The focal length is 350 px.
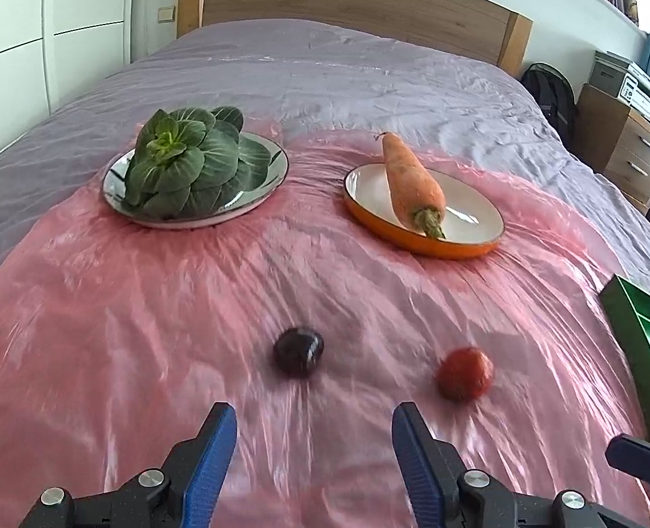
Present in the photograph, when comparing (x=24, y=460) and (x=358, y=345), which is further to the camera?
(x=358, y=345)

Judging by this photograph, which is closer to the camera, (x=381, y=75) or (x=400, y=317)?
(x=400, y=317)

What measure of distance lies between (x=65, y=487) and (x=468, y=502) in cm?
17.0

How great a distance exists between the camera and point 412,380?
0.195 m

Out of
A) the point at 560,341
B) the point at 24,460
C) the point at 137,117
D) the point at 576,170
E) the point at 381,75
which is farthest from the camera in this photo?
the point at 381,75

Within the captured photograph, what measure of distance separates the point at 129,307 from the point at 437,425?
0.195 meters

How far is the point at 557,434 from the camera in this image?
0.543 feet

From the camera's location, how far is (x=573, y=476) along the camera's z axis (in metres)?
0.145

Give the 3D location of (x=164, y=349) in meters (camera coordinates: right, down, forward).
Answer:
(-0.089, 0.045, 0.175)

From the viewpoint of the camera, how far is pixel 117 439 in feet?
0.430

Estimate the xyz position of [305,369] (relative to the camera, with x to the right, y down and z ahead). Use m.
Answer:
(-0.011, 0.057, 0.183)

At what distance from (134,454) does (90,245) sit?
0.547 ft

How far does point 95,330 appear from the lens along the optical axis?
0.169m

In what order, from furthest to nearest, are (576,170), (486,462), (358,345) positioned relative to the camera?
(576,170) > (358,345) > (486,462)

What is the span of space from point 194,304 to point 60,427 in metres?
0.110

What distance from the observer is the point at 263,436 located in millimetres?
154

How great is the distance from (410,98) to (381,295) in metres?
0.689

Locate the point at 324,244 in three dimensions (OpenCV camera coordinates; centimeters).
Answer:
(0.0, -1.5, 27.1)

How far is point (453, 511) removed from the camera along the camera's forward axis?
6.1 centimetres

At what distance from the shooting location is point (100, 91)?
583mm

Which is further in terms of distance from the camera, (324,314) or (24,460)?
(324,314)

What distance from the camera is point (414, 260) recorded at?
0.287 metres

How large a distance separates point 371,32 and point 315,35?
37.5 cm
